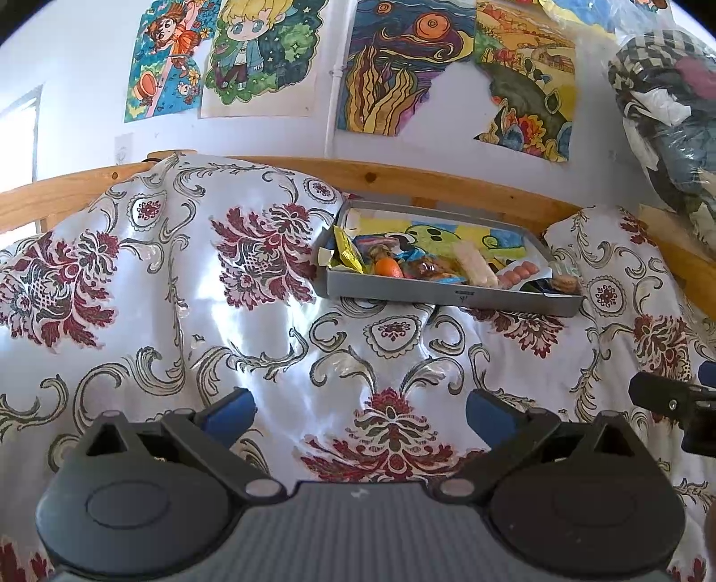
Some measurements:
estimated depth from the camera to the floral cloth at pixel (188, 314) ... 27.6 centimetres
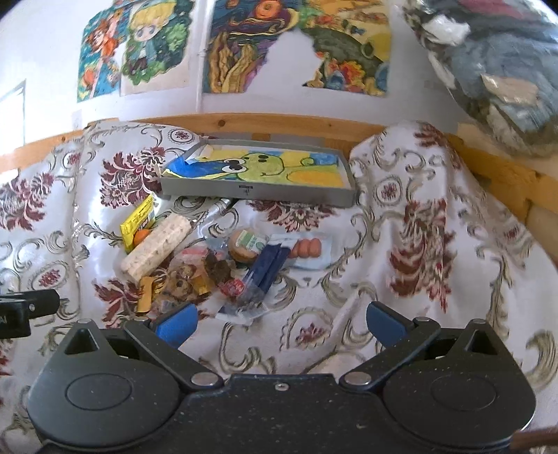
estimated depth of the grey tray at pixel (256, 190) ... 42.7 centimetres
